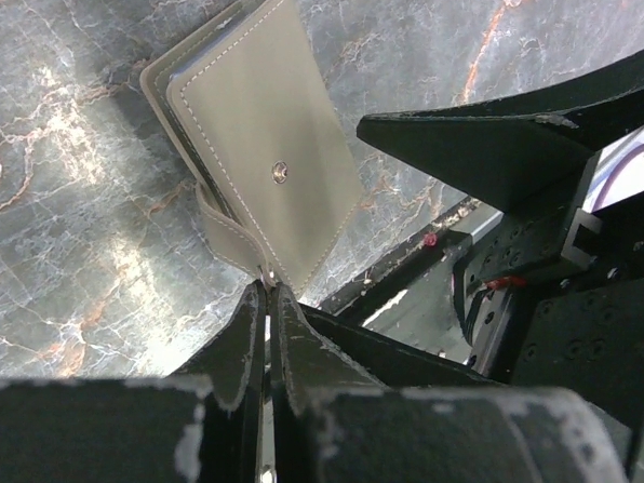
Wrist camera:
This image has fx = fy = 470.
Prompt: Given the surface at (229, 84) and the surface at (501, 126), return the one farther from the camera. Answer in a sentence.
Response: I think the surface at (501, 126).

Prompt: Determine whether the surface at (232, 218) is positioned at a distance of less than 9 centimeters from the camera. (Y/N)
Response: N

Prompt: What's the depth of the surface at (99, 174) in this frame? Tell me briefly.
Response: About 15.7 centimeters.

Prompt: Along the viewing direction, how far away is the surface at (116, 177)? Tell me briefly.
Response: Maybe 16.1 centimeters.

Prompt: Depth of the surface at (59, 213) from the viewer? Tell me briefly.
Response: Approximately 15.1 centimeters.

